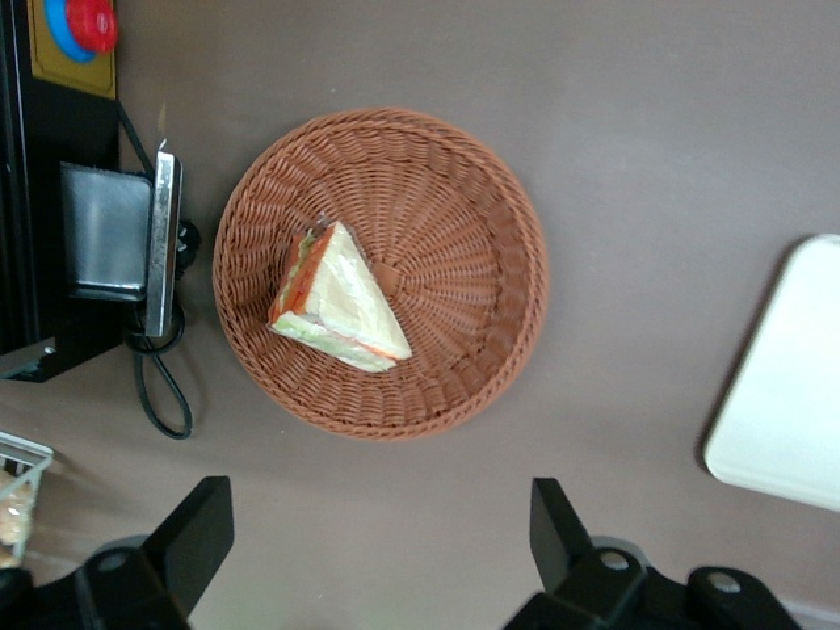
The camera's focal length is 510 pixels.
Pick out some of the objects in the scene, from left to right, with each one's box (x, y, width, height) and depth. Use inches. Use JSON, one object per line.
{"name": "black metal machine", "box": [0, 0, 122, 381], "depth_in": 15.6}
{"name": "white tray", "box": [0, 432, 54, 130], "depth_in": 21.1}
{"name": "brown wicker basket", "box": [214, 109, 335, 331], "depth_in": 18.3}
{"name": "wrapped sandwich", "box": [269, 222, 143, 151], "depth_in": 15.4}

